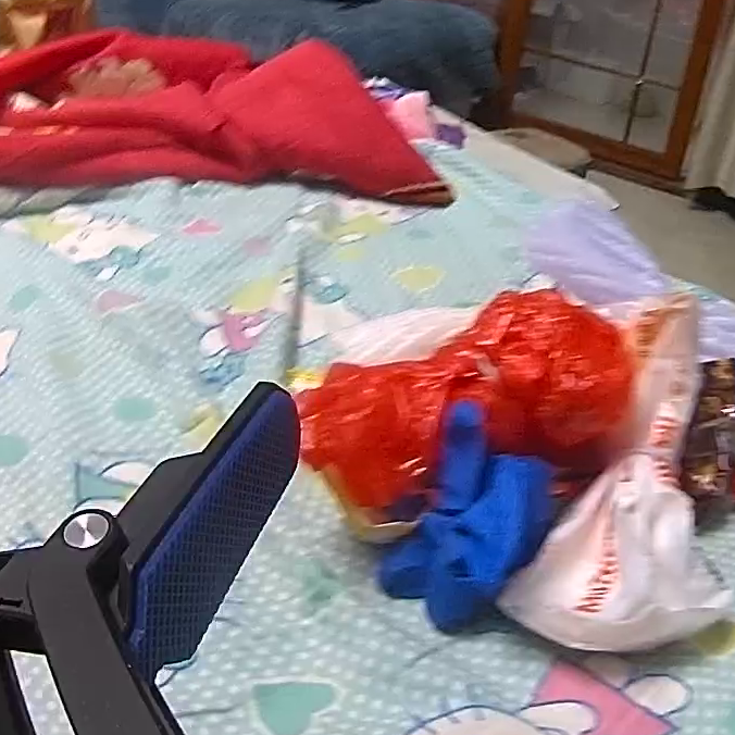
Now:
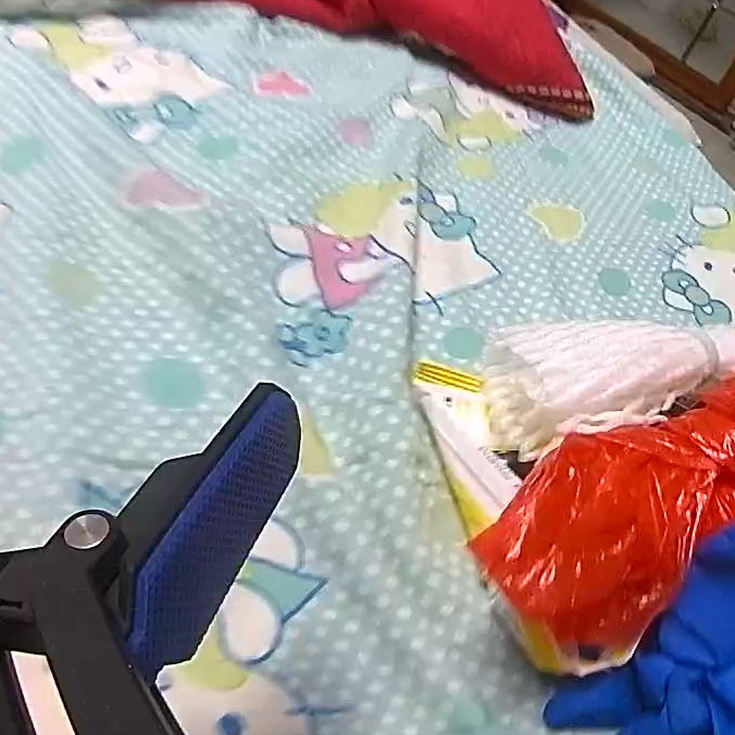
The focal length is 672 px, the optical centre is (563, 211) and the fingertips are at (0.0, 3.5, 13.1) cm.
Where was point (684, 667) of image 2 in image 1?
[447, 515]
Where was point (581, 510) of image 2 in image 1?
[355, 415]
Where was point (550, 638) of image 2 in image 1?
[357, 511]
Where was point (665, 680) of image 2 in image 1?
[437, 527]
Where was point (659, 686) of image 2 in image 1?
[434, 533]
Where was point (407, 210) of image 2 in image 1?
[288, 286]
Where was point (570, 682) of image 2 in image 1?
[386, 550]
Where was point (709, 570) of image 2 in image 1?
[451, 443]
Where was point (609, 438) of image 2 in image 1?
[372, 369]
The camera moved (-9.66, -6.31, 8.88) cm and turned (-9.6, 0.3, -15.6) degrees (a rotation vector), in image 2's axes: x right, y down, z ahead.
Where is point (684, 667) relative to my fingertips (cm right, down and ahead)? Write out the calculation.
Match in image 1: (447, 515)
Lens distortion: too large to triangulate
Depth by eye ≈ 14.4 cm
Right of the camera ≈ 3.2 cm
Down from the camera ≈ 11.9 cm
Offset = (right, down, depth) - fingertips = (3.2, 11.9, 14.4) - (0.0, 3.5, 13.1) = (3.2, 8.4, 1.3) cm
If I closed now, would that point be between the fingertips? no
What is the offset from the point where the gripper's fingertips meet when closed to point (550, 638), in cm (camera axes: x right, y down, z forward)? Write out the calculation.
Match in image 1: (357, 511)
Lens distortion: too large to triangulate
Depth by eye ≈ 14.6 cm
Right of the camera ≈ -0.3 cm
Down from the camera ≈ 10.9 cm
Offset = (right, down, depth) - fingertips = (-0.3, 10.9, 14.6) - (0.0, 3.5, 13.1) = (-0.3, 7.4, 1.5) cm
If I closed now, would that point be between the fingertips? no
